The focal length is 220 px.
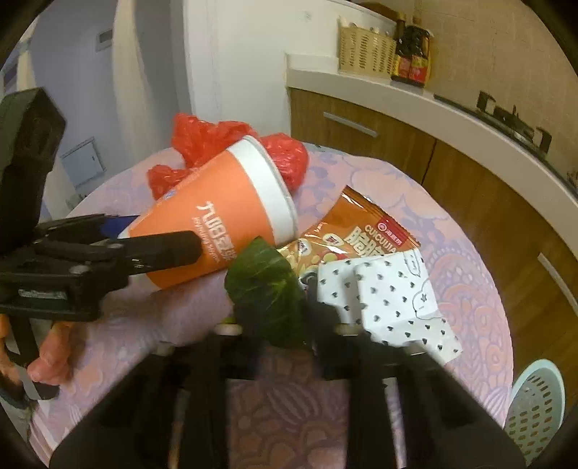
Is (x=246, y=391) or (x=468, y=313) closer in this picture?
(x=246, y=391)

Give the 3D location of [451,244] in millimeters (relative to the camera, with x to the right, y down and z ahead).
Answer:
(163, 9, 179)

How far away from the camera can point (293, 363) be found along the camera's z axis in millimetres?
118

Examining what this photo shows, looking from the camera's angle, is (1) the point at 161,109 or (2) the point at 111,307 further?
(1) the point at 161,109

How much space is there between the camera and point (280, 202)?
0.141 meters

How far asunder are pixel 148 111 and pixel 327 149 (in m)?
0.697

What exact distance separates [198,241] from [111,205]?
0.224 metres

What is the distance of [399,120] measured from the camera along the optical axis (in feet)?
0.972

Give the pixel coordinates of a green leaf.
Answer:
(266,285)

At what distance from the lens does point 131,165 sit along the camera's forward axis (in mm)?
674

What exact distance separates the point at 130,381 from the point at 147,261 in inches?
2.35

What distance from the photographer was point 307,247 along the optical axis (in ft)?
0.506

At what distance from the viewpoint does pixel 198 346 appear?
0.069 m

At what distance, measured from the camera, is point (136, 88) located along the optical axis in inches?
19.81

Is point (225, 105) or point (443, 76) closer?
point (225, 105)

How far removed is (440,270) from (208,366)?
0.187 metres

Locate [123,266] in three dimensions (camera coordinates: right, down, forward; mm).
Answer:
(-73, 14, 79)

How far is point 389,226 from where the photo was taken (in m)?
0.149
